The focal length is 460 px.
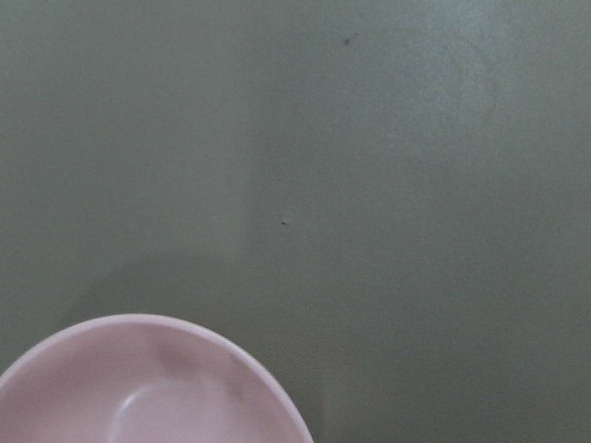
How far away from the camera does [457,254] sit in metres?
0.207

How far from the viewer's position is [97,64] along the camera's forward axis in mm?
240

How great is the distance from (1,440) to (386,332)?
16.1cm

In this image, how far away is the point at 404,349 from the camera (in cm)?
20.3

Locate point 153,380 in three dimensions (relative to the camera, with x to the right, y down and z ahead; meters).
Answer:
(-0.063, 0.071, 0.202)

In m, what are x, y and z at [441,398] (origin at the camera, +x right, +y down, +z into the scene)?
(0.063, 0.077, 0.199)

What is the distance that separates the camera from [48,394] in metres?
0.181

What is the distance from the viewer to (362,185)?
216 mm

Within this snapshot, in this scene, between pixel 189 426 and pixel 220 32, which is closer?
pixel 189 426

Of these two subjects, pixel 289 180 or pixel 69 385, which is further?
pixel 289 180

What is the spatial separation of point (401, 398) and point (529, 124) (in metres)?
0.137

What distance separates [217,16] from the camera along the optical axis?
0.237m

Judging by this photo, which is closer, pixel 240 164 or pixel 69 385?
pixel 69 385

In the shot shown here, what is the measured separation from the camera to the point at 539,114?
212mm

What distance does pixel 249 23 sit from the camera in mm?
234

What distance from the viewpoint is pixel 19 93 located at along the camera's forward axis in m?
0.242

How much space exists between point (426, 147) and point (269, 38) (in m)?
0.096

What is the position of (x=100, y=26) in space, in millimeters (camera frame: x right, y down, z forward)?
(-104, -104, 243)

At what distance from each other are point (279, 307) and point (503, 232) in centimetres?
10.6

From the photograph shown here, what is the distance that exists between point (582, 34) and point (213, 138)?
0.597 feet

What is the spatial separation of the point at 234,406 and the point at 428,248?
0.111 metres
